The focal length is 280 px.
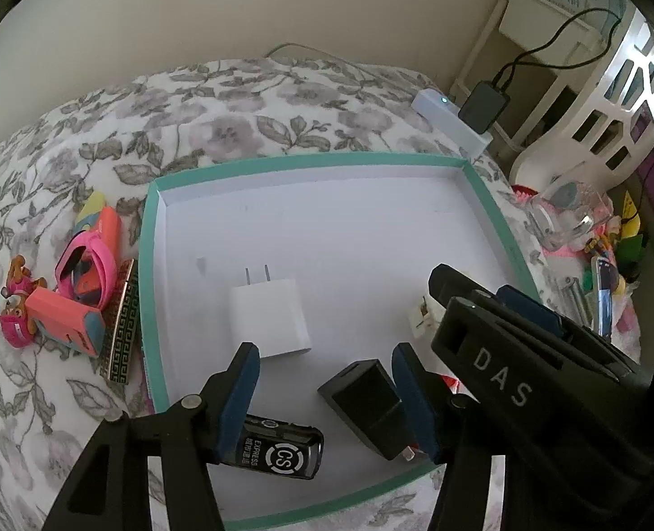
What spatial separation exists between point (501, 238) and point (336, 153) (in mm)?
176

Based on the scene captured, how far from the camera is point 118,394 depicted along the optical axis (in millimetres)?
132

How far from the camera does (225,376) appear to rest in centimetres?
8.6

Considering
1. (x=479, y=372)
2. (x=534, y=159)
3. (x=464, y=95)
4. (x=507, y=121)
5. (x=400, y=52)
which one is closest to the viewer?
(x=479, y=372)

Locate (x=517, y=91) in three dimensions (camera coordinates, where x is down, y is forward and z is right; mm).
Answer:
(-317, 333, 341)

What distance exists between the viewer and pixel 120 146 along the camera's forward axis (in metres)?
0.215

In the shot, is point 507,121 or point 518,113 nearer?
point 518,113

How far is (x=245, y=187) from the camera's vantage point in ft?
0.693

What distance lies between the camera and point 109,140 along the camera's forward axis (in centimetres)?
21.7

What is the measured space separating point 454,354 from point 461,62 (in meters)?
0.614

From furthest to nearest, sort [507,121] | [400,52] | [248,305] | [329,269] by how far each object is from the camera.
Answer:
1. [400,52]
2. [507,121]
3. [329,269]
4. [248,305]

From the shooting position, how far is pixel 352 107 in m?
0.300

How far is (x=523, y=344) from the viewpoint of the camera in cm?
5.8

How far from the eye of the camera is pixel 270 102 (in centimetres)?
27.7

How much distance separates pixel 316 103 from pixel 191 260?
0.235 m

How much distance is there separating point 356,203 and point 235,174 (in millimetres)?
101

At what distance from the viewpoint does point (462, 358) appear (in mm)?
70

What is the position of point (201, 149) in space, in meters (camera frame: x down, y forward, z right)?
(-0.111, 0.229, -0.119)

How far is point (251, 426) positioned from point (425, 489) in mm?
136

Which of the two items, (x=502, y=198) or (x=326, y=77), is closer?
(x=502, y=198)

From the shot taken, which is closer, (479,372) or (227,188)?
(479,372)

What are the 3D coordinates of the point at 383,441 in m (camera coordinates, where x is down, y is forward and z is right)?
(0.090, 0.120, 0.030)

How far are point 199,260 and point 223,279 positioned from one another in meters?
0.024
